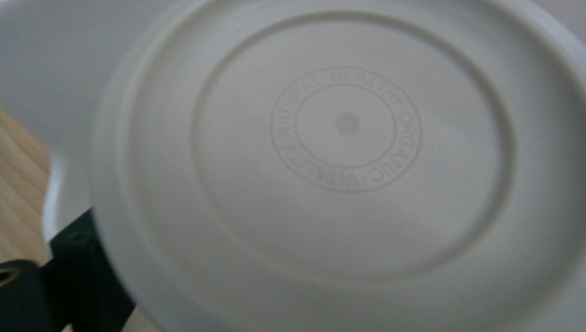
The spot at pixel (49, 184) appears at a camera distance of 14 cm.
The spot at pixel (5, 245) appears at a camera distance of 13 cm.
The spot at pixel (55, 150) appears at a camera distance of 15 cm.
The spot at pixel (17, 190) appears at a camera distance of 14 cm.
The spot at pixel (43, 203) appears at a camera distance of 14 cm.
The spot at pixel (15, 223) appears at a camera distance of 14 cm.
